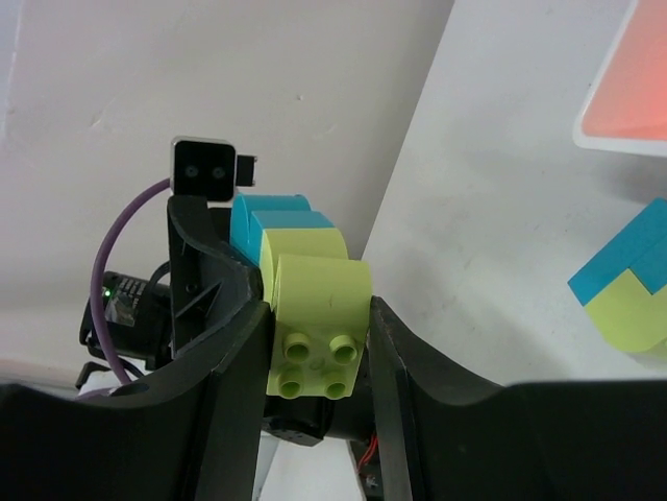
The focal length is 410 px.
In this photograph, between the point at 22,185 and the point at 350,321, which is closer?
the point at 350,321

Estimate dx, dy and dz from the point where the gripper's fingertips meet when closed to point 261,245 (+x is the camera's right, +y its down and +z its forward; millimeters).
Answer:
(-25, -22, 18)

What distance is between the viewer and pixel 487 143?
0.413 m

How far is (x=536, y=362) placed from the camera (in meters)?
0.283

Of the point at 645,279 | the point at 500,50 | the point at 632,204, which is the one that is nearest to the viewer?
the point at 645,279

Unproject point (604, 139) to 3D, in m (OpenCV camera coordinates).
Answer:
(0.131, -0.056, 0.198)

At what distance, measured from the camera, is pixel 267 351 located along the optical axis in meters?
0.125

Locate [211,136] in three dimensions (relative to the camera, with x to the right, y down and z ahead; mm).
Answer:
(-192, -181, 634)

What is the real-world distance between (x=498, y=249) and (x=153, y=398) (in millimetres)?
334

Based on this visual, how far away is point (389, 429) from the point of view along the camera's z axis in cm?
8.4

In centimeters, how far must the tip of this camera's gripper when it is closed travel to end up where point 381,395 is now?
5.8

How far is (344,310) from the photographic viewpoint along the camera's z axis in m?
0.134

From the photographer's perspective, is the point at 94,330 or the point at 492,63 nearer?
the point at 94,330

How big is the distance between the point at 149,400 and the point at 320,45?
2.173 feet

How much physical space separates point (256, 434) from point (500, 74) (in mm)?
433

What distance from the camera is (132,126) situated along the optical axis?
606mm

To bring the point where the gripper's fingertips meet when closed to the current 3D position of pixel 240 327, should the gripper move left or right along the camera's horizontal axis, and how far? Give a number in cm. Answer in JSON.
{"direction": "left", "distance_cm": 2.1}

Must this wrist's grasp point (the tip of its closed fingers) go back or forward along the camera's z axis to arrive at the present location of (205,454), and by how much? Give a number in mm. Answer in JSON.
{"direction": "back", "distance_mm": 81}

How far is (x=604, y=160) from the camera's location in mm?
272

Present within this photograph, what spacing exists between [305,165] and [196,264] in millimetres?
469

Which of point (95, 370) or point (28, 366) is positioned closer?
point (95, 370)

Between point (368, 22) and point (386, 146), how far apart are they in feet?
0.627

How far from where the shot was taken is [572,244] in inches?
10.98

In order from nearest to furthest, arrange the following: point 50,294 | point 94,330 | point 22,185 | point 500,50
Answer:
point 94,330
point 500,50
point 22,185
point 50,294

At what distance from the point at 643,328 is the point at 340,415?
0.315 meters

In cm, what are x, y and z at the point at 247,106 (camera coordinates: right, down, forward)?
(-13.6, -22.6, 63.4)

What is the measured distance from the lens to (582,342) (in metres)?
0.253
